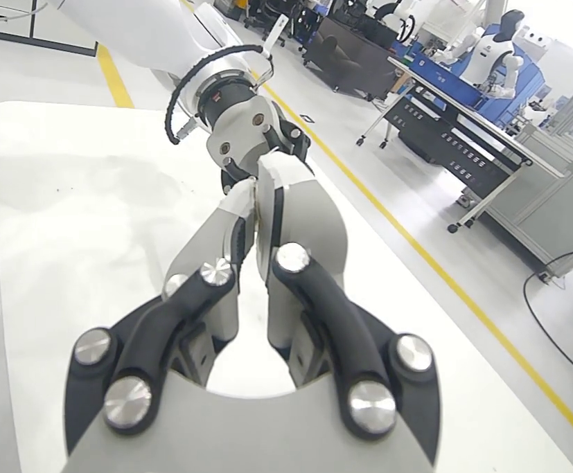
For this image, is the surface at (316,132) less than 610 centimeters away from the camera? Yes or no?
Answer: yes
